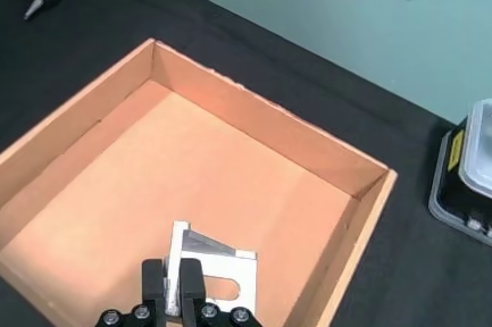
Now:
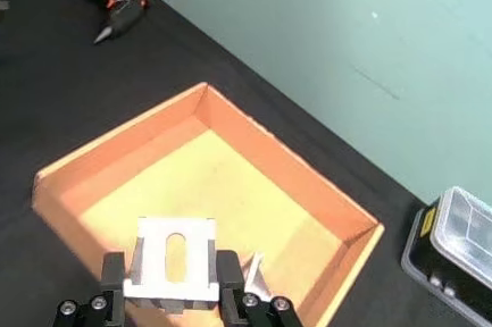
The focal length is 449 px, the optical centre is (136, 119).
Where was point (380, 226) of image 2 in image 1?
[391, 172]
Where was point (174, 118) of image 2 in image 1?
[124, 90]
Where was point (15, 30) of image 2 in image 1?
out of view
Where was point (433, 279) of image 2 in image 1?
[471, 222]
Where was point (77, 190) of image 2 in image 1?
[12, 205]
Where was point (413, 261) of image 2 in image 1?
[443, 204]
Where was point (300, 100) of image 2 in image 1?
[298, 26]
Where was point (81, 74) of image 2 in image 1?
[12, 61]
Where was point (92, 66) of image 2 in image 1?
[25, 48]
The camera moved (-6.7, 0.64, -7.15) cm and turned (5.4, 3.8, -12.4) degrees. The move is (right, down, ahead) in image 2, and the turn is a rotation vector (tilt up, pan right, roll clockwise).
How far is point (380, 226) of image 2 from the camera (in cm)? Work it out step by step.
Match in image 1: (391, 172)
Lens distortion: small
Without the rotation = (391, 172) rotated by (-5.4, -3.8, 12.4) degrees = (337, 263)
Shift in x = 337 − 380 = -43 px
Pixels from centre = 337 − 136 = 201 px
Depth = (focal length × move right − pixels from centre × move ahead) ÷ shift = (449 × (-6.7) − 201 × (-7.15)) ÷ (-43) = (-3008.3 − (-1437.15)) ÷ (-43) = -1571.15 ÷ (-43) = 36.5 cm
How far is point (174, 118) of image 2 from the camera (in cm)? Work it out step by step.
Match in image 1: (124, 90)
Lens distortion: small
Without the rotation = (124, 90) rotated by (-5.4, -3.8, 12.4) degrees = (96, 127)
Shift in x = 96 − 174 = -78 px
Pixels from centre = 96 − 136 = -40 px
Depth = (focal length × move right − pixels from centre × move ahead) ÷ shift = (449 × (-6.7) − (-40) × (-7.15)) ÷ (-78) = (-3008.3 − 286) ÷ (-78) = -3294.3 ÷ (-78) = 42.2 cm
